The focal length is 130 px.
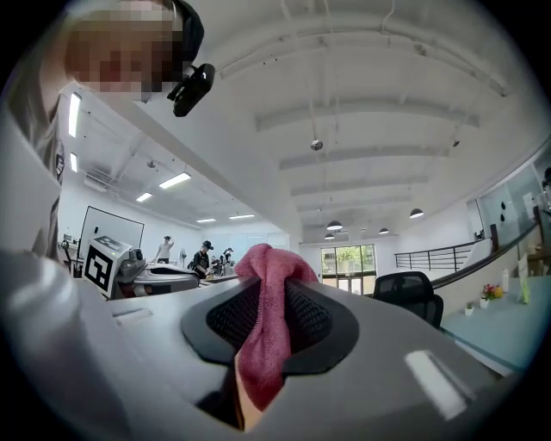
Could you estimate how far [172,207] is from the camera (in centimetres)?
506.1

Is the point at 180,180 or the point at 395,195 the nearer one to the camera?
the point at 180,180

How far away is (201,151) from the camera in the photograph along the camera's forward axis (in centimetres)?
113.9

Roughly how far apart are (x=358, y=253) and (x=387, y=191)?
3514mm

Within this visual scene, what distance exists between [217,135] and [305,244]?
617.9cm

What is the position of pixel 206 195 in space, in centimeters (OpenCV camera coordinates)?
(-272.1, -83.5, 474.8)

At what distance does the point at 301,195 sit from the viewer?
4.642m

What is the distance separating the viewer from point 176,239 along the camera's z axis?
16.702ft

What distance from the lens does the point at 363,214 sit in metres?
5.584

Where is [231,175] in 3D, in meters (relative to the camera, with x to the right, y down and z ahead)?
(-0.584, -0.543, 1.632)

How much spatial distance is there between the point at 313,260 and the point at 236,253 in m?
3.822

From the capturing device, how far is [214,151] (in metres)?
1.335

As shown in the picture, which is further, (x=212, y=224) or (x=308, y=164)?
(x=212, y=224)

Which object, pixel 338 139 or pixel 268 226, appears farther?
pixel 268 226

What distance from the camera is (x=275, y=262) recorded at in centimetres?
10.4

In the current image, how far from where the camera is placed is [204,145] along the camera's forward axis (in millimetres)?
1175

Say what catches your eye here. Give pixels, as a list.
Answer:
- cloth (264, 336)

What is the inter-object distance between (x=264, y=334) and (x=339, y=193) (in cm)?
507.4
